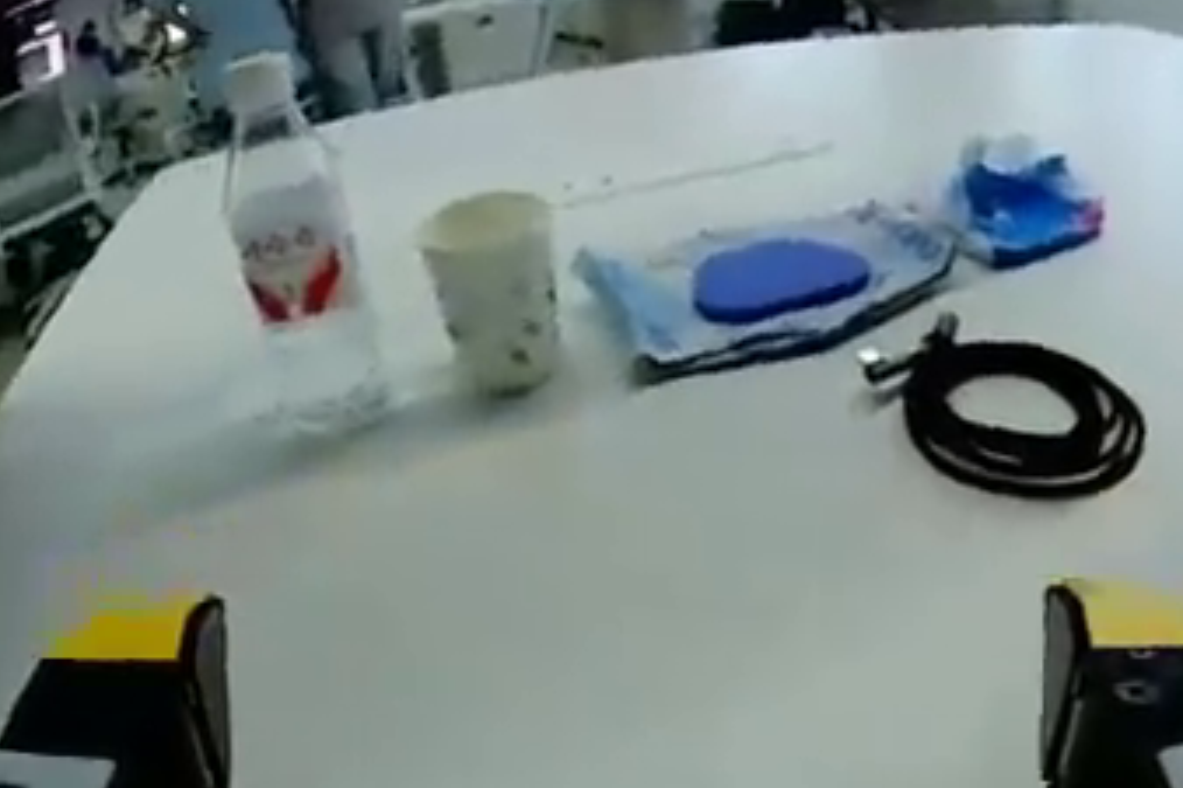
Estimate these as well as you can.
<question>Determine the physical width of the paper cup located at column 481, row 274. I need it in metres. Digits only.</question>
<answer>0.053</answer>
